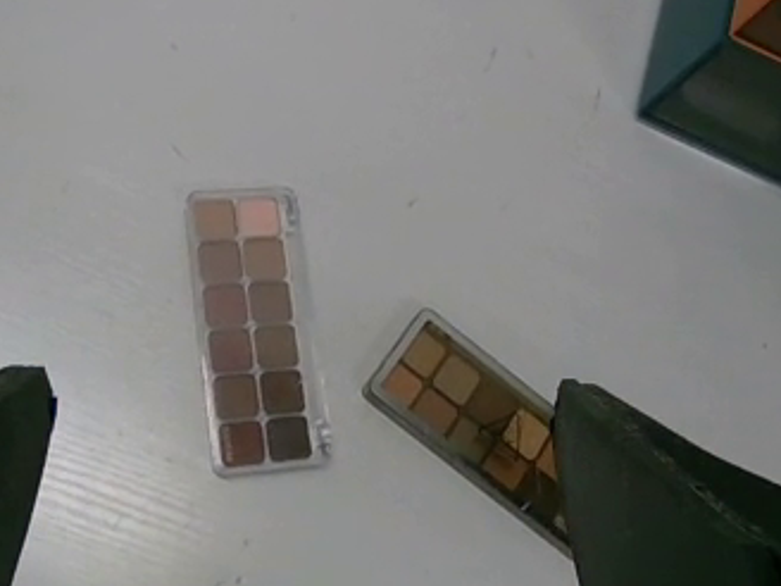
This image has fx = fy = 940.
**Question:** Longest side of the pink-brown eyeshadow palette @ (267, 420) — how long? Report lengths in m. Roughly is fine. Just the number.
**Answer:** 0.13

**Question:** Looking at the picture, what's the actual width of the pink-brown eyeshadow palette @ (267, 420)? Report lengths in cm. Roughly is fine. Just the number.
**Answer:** 5

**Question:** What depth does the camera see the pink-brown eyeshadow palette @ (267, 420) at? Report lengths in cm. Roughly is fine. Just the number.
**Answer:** 41

